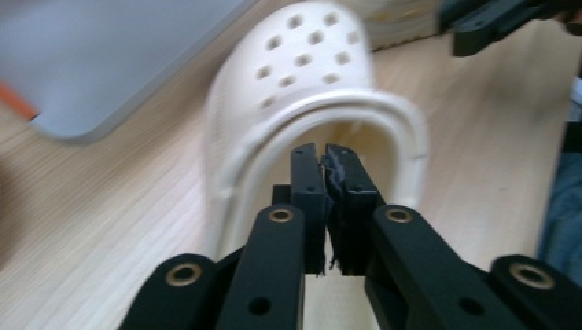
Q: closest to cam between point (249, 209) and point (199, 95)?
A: point (249, 209)
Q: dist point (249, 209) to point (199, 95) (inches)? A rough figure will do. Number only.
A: 5
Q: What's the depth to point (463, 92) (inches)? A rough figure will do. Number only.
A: 11
